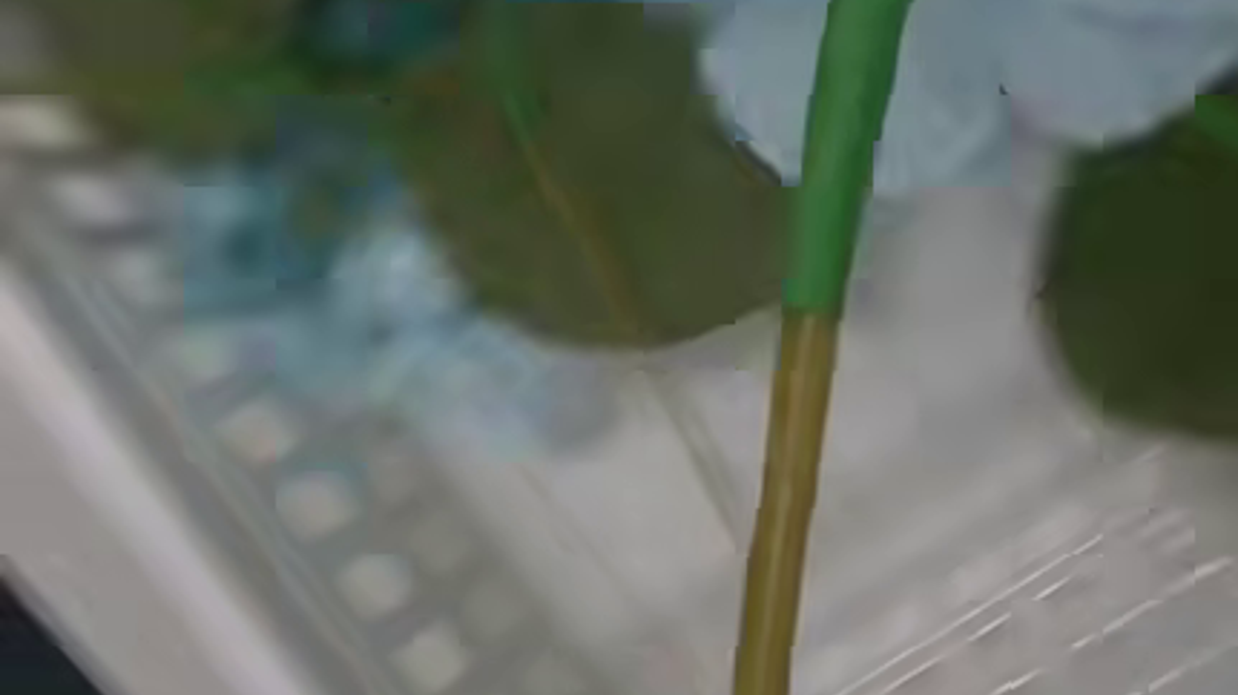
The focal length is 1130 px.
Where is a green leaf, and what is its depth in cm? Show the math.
Location: (1193, 274)
Edge pixels: (1209, 99), (1209, 437)
Apparent size = 437 - 99 = 338 px
Real size ≈ 8.1 cm
Distance = focal length * real size / apparent size = 1130 * 8.1 / 338 = 27.1 cm
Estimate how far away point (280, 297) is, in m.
0.308
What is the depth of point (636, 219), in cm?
27.6
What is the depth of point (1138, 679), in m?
0.242
